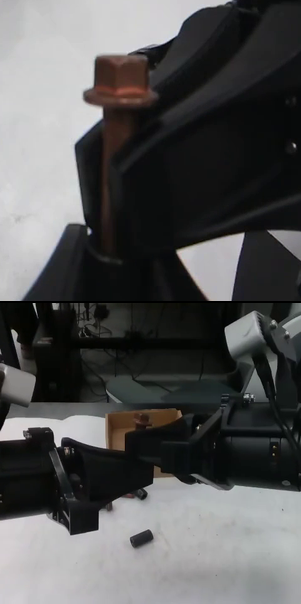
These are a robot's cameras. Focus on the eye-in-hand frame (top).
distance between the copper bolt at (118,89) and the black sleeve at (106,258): 4cm.
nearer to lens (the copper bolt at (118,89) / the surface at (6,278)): The copper bolt at (118,89).
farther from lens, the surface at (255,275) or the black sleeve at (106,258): The surface at (255,275).
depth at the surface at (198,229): 11cm.
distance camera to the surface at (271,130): 11cm.
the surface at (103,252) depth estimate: 10cm.
